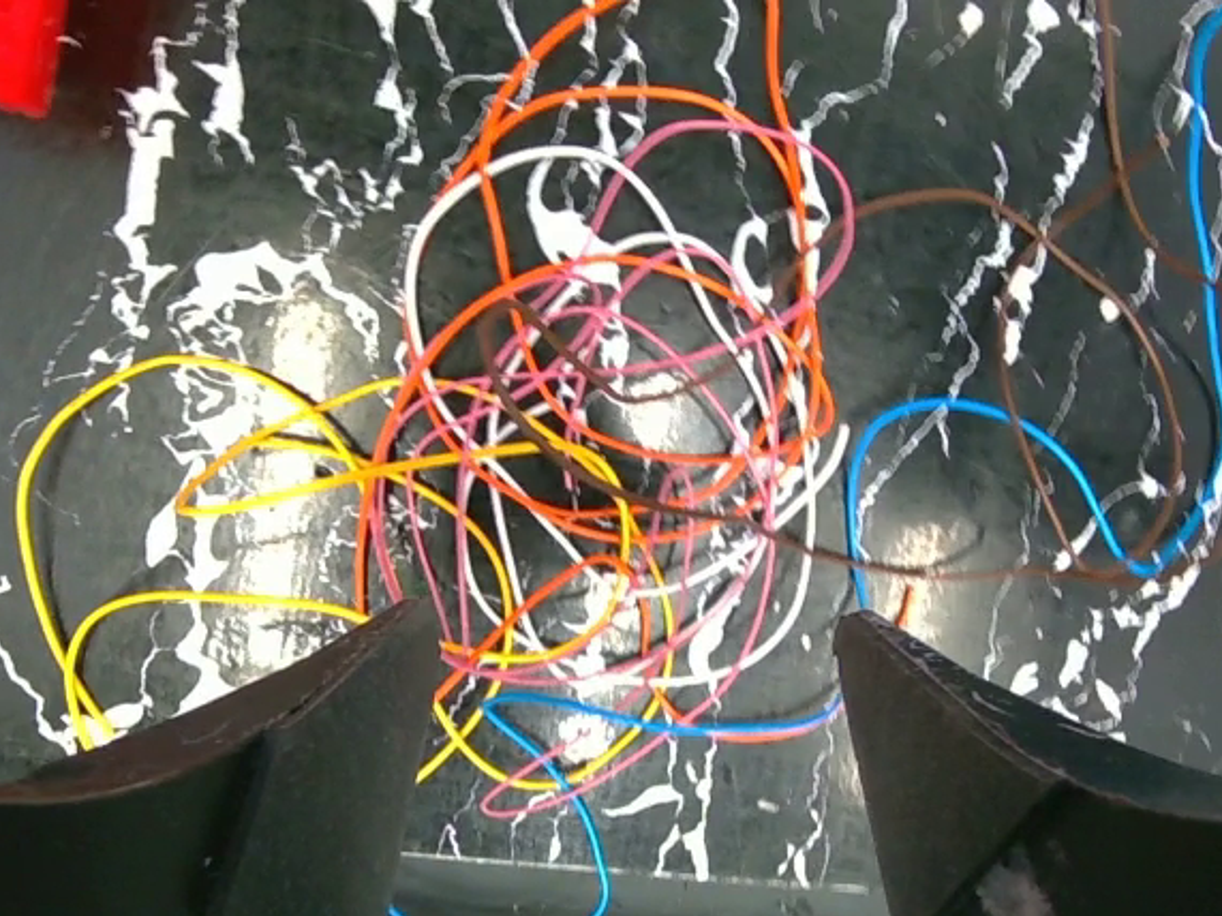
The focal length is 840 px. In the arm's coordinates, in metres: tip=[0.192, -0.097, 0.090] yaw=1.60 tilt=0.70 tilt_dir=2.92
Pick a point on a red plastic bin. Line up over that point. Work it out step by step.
Red plastic bin: pixel (24, 52)
Going straight down, the gripper lands at: (588, 539)
Gap right in the picture ≈ -0.110 m
Gap up in the picture ≈ 0.103 m
Picture right, in the arm's axes = (cos(yaw), sin(yaw)) = (cos(1.60), sin(1.60)) = (-0.029, 1.000)
Picture up, in the arm's axes = (-sin(yaw), cos(yaw)) = (-1.000, -0.029)
Move = gap right × picture right + gap up × picture up = -0.110 × (-0.029, 1.000) + 0.103 × (-1.000, -0.029) = (-0.100, -0.113) m
Goal = tip + move = (0.192, -0.097) + (-0.100, -0.113) = (0.092, -0.210) m
Length of the move = √((-0.100)² + (-0.113)²) = 0.151 m
Already lined up (within 0.02 m)? 0.151 ≥ 0.02, so no
